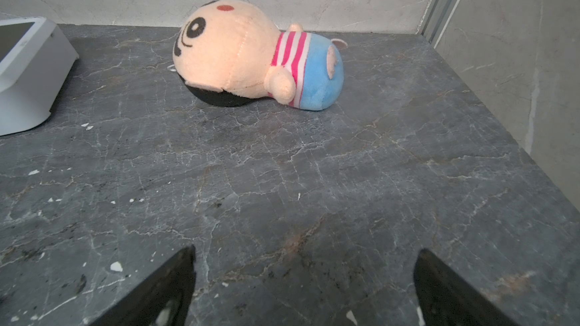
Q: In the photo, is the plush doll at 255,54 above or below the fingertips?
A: The plush doll at 255,54 appears above the fingertips in the photo.
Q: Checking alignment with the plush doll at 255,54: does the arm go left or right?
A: That's left.
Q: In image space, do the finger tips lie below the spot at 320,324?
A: No.
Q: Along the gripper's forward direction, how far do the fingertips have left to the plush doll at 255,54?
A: Roughly 0.152 m ahead of the tips.
